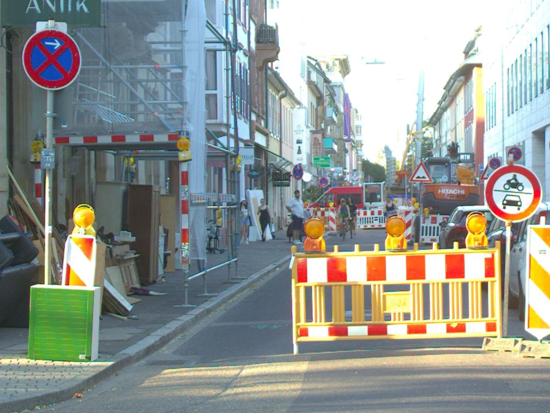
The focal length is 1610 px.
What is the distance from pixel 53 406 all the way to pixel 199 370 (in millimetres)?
3224

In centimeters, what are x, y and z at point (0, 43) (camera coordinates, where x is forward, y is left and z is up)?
(2051, 347, 204)

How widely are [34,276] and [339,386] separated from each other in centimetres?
563

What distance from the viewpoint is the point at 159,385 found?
14.0 metres

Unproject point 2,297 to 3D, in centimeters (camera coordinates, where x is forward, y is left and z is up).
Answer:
(1733, 292, -97)

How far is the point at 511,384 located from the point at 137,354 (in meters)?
4.40

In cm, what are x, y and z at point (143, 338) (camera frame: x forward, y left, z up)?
(1800, 146, -146)

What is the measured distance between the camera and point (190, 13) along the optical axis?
25.0m

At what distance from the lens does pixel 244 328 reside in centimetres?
2046

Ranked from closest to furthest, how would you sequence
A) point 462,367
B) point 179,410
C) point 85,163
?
point 179,410, point 462,367, point 85,163

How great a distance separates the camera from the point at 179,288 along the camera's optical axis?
27375 mm

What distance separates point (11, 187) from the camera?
21.0 m

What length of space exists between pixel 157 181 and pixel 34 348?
17444mm

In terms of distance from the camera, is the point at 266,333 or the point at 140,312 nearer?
the point at 266,333

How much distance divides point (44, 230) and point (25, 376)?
8.24 m

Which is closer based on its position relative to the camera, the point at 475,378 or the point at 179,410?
the point at 179,410

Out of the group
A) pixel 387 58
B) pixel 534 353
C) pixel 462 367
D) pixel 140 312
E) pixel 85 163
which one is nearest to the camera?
pixel 462 367

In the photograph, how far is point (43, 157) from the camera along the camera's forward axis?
23.6 meters

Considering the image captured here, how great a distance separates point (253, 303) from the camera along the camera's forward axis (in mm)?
25378

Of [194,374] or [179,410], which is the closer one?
[179,410]

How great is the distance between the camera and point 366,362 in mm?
15627

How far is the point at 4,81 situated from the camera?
68.4 feet

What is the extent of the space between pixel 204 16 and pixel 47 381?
12564mm
